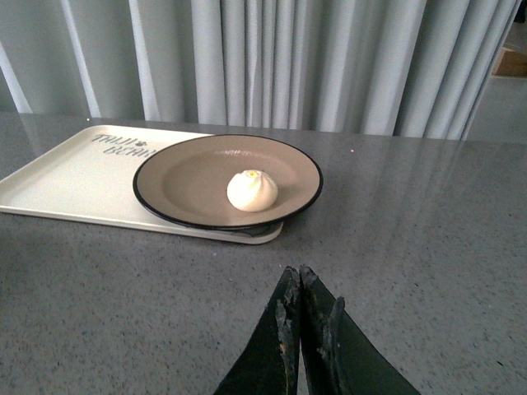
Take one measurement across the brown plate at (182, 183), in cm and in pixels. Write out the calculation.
Actual size ≈ 21.8 cm
Opposite edges: (133, 182), (322, 182)
Apparent size = 322 - 133 = 189 px
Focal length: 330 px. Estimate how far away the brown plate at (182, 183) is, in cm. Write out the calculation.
Depth = focal length · actual size / apparent size = 330 · 21.8 / 189 = 38.1 cm
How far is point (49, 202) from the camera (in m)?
0.424
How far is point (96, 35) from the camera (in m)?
0.589
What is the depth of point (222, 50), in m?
0.590
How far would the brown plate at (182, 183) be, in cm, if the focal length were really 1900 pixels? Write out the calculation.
Depth = focal length · actual size / apparent size = 1900 · 21.8 / 189 = 219.2 cm
